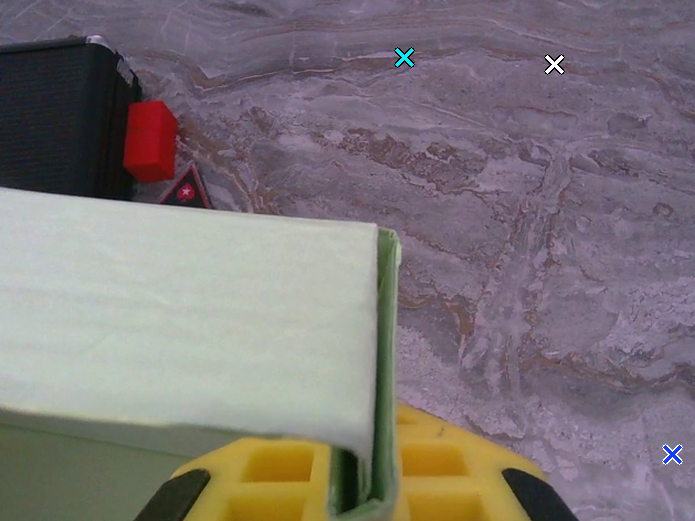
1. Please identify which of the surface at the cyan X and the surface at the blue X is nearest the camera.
The surface at the blue X
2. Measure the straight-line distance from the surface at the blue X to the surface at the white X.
31.6 cm
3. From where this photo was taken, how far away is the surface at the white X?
37.3 cm
